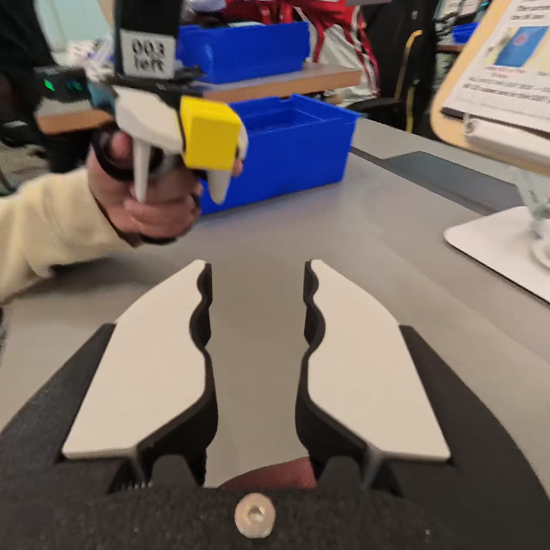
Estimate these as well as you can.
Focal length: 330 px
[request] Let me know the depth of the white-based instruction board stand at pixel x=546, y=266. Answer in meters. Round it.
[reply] approx. 0.35 m
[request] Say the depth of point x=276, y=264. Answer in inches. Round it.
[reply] approx. 15 in
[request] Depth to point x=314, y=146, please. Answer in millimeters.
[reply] approx. 501 mm
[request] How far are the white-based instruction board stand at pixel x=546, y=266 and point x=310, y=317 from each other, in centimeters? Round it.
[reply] approx. 37 cm
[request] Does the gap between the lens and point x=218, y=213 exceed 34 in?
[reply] no
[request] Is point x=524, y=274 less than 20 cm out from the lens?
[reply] no
